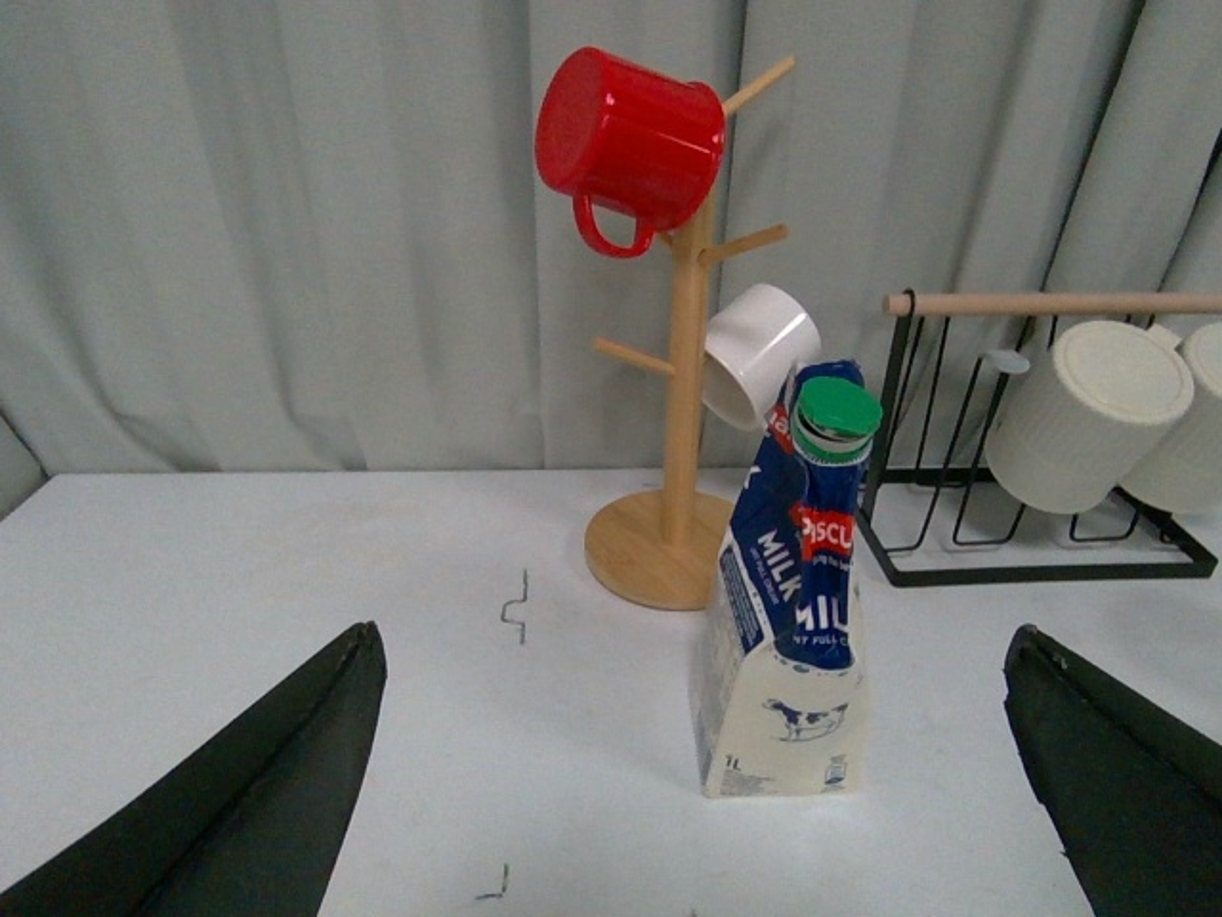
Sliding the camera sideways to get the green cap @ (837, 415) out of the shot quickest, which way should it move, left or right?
Left.
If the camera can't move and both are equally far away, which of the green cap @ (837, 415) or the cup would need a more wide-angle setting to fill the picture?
The cup.
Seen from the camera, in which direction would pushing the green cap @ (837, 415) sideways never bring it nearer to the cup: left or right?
Right.
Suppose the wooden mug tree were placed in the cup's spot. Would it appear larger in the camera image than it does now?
Yes.
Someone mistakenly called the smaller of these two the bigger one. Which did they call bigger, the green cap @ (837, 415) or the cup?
The green cap.
